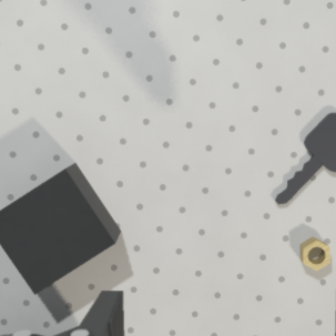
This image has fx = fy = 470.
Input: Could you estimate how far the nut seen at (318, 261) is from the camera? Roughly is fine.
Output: 227 millimetres
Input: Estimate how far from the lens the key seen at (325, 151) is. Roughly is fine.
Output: 220 millimetres
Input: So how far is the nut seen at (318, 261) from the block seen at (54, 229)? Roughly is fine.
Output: 124 millimetres
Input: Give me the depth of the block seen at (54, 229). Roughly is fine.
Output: 211 millimetres
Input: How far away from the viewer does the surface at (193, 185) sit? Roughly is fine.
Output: 227 millimetres
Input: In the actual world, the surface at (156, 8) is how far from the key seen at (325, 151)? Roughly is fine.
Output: 104 millimetres
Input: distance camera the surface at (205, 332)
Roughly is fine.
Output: 237 millimetres
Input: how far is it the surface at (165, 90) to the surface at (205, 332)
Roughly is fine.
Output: 119 millimetres
